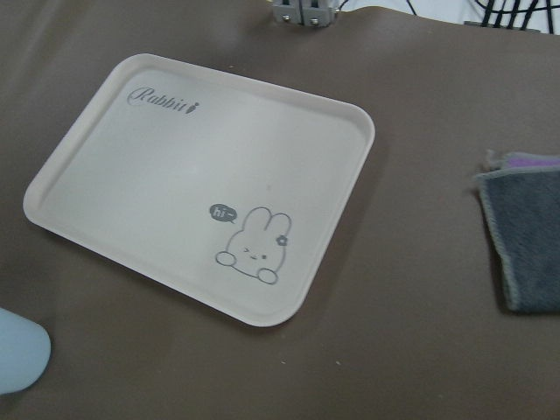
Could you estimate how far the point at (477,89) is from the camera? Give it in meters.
0.379 m

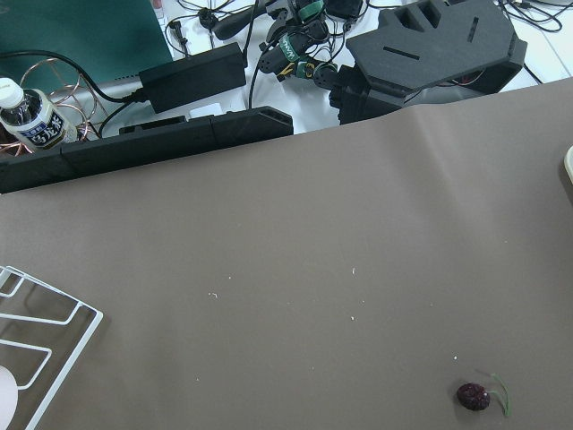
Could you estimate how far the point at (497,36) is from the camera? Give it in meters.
0.607 m

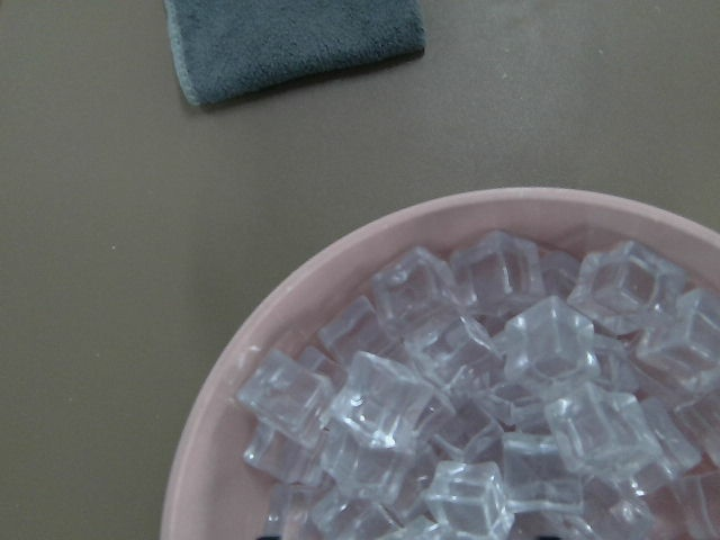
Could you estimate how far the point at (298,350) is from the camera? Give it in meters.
0.177 m

